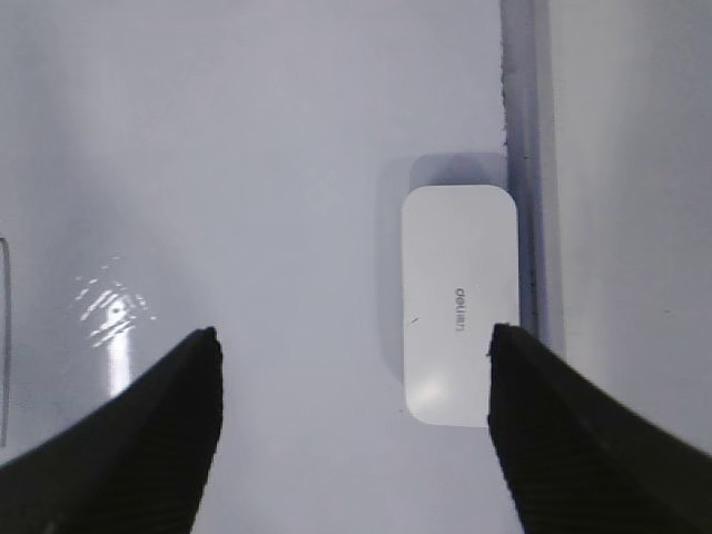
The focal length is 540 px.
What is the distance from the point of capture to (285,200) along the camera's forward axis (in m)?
0.336

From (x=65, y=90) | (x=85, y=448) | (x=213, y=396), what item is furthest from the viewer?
(x=65, y=90)

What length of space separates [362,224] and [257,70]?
11.3cm

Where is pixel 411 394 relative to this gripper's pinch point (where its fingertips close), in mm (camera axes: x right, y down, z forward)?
(30, 56, 182)

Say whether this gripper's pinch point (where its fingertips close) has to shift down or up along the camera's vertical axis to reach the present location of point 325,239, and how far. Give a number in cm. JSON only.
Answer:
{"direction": "up", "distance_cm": 3.0}

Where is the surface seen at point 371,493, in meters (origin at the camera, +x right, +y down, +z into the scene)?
(0.008, 0.151, 0.336)

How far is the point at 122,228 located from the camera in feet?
1.154

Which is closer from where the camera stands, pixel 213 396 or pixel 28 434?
pixel 213 396

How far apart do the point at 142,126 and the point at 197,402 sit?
0.285 m

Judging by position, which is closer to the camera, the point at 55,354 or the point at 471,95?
the point at 471,95

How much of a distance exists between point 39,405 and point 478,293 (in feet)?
0.976

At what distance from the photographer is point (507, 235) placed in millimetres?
288

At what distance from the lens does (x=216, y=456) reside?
34.9 cm

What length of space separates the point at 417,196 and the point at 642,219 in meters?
0.130

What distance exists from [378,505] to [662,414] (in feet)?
0.571

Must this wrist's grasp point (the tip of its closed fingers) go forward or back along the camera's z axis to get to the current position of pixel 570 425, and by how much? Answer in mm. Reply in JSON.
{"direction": "back", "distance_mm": 39}

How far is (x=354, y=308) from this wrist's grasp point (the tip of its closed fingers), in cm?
21.2

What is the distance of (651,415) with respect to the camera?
0.316 metres

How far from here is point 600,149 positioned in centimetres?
31.3

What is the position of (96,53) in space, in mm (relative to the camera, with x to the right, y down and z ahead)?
(-166, -122, 348)

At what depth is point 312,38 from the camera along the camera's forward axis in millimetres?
329

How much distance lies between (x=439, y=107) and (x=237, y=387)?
0.698 ft

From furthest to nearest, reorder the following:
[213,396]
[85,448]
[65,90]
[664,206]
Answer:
1. [65,90]
2. [664,206]
3. [213,396]
4. [85,448]

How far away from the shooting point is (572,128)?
1.032ft

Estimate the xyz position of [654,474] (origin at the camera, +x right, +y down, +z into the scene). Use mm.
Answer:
(36, 28, 68)

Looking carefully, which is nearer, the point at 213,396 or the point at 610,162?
the point at 213,396

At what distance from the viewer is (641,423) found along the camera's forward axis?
3.22 inches
